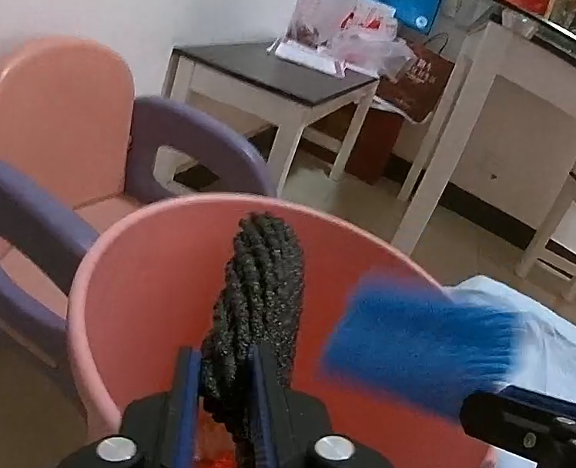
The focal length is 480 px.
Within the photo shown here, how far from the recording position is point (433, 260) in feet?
5.038

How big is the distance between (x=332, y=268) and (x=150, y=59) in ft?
2.337

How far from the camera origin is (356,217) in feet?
5.213

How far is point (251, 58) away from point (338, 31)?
2.131ft

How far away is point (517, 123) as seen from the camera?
173.8 centimetres

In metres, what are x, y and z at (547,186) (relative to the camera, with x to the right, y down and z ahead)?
(1.105, -0.197, 1.793)

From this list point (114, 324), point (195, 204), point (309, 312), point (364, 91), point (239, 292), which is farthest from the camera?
point (364, 91)

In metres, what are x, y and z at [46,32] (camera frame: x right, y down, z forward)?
(-0.335, -0.291, 0.568)

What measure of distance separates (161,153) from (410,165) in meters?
1.342

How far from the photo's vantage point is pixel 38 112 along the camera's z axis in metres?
0.501

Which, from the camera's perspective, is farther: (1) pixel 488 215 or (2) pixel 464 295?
(1) pixel 488 215

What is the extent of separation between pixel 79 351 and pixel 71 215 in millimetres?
261

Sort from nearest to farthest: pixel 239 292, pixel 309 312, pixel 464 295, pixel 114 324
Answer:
pixel 239 292, pixel 114 324, pixel 309 312, pixel 464 295

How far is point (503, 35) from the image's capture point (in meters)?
0.657

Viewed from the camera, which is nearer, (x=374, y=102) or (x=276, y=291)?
(x=276, y=291)

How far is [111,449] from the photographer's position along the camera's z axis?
7.4cm

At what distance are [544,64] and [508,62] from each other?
6.2 cm

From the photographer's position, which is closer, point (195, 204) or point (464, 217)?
point (195, 204)

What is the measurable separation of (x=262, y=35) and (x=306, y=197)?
0.550 meters

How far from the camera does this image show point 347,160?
178.4 centimetres

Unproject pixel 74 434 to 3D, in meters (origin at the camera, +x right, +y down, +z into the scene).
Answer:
(-0.319, 0.310, 0.627)

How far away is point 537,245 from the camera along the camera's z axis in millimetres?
1657

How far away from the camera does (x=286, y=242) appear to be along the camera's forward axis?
17.5 centimetres
